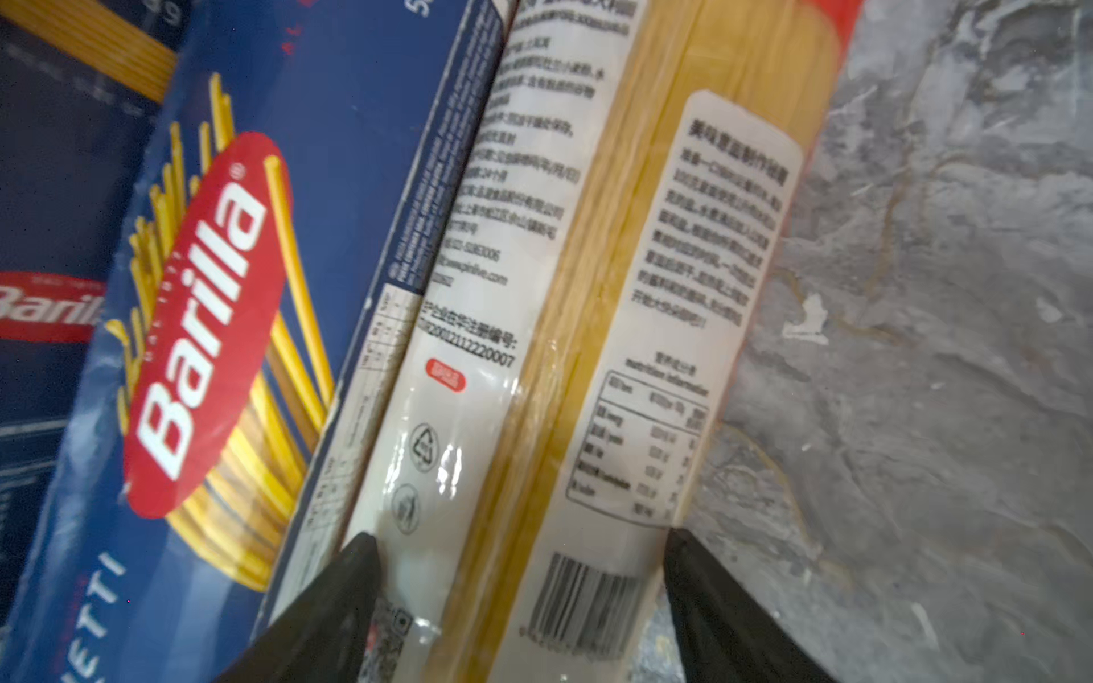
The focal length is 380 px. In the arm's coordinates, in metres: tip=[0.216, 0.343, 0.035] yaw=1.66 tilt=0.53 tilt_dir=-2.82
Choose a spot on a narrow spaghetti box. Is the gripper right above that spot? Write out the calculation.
Narrow spaghetti box: at (305, 157)
Spot straight below the gripper: (515, 552)
Offset right in the picture ≈ -0.042 m
Offset up in the picture ≈ 0.086 m
Picture right, in the arm's axes = (cos(yaw), sin(yaw)) = (cos(1.66), sin(1.66)) = (-0.089, 0.996)
Picture up, in the arm's axes = (-sin(yaw), cos(yaw)) = (-0.996, -0.089)
Move = offset right × picture right + offset up × picture up = -0.042 × (-0.089, 0.996) + 0.086 × (-0.996, -0.089) = (-0.082, -0.049) m
Target = tip + move = (0.216, 0.343) + (-0.082, -0.049) = (0.134, 0.294) m
Length of the move = √((-0.082)² + (-0.049)²) = 0.096 m
Lined up (within 0.02 m)? 0.096 ≥ 0.02, so no
